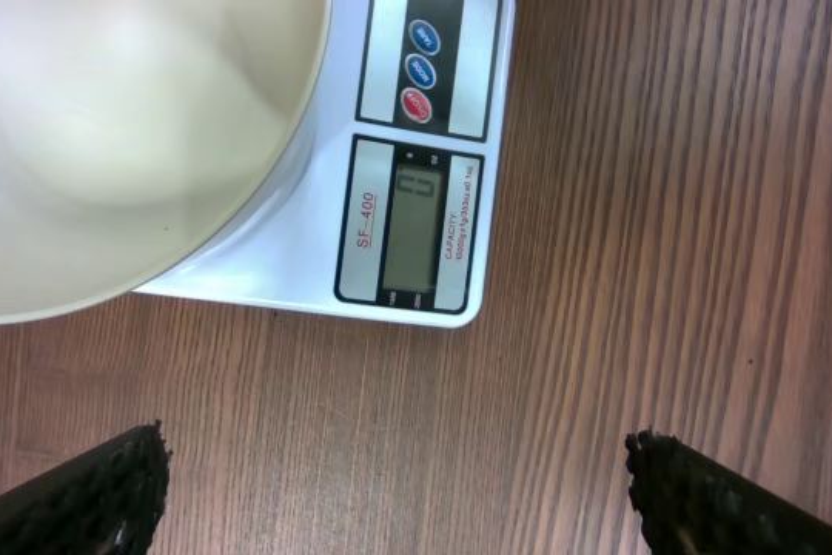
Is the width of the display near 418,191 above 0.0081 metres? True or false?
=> true
